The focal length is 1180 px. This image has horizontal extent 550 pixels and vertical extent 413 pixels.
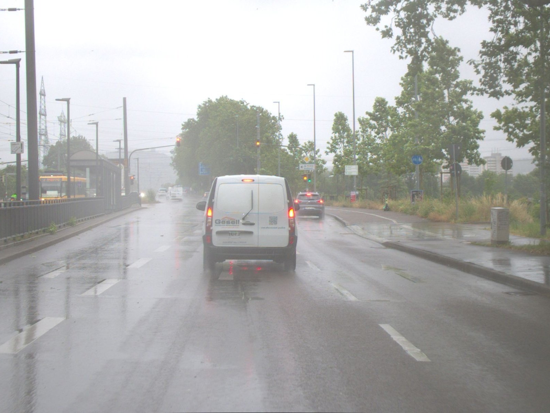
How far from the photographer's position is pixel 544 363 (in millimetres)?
10715

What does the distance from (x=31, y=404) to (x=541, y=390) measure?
3.91 m

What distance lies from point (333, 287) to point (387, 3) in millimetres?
14082

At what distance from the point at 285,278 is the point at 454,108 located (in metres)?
38.2

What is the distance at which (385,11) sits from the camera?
3060 cm

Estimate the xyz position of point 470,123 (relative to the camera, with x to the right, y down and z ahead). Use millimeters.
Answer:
(9343, -3943, 56408)

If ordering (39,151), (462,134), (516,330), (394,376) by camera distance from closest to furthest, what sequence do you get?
(394,376) < (516,330) < (39,151) < (462,134)

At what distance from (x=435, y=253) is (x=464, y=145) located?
2177 centimetres

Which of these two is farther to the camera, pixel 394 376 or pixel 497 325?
pixel 497 325

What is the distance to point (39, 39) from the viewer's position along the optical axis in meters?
35.4

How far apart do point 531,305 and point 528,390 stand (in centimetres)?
717

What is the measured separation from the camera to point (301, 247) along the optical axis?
2088 centimetres

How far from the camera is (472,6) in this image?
3067 centimetres

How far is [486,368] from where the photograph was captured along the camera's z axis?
10271 millimetres

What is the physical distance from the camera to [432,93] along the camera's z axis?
57.4 m

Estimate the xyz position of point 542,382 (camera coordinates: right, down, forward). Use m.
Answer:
(2.18, 1.42, 9.60)

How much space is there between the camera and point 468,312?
49.3 ft

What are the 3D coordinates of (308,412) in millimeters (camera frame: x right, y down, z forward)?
(226, 1390, 8025)

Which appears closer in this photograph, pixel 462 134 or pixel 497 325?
pixel 497 325

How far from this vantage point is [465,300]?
16.4 metres

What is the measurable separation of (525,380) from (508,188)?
46571 mm

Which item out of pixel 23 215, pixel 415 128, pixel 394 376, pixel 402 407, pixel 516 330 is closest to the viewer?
pixel 402 407

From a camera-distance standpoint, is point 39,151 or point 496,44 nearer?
point 496,44
